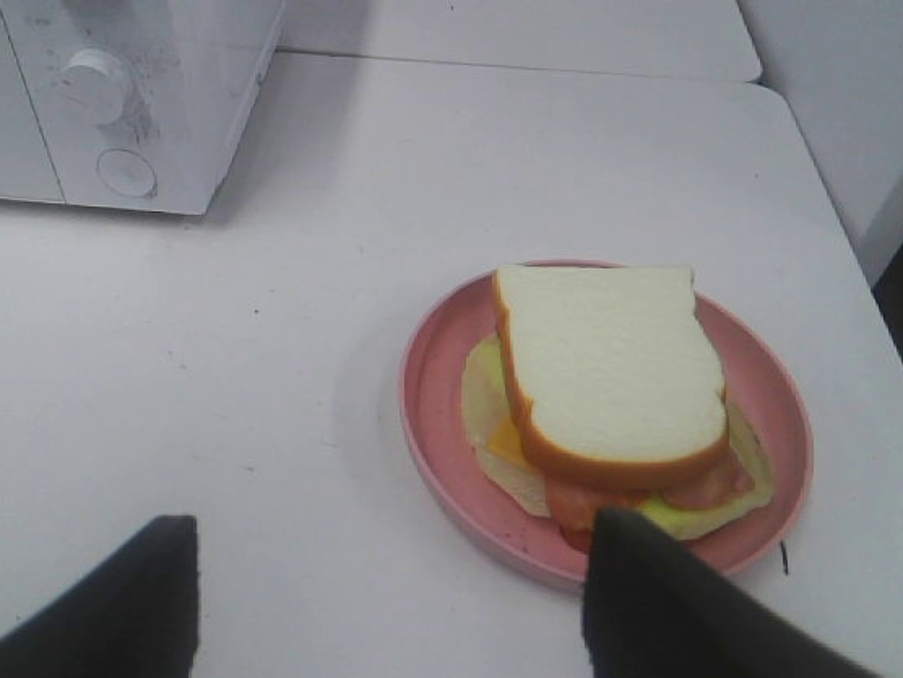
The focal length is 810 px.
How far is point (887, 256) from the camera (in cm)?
54.9
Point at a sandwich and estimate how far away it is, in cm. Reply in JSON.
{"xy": [595, 405], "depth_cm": 38.6}
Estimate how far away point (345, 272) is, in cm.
51.9
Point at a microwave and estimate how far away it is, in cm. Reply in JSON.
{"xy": [111, 104], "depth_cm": 44.7}
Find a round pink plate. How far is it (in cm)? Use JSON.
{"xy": [523, 540], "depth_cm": 39.1}
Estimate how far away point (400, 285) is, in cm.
51.4
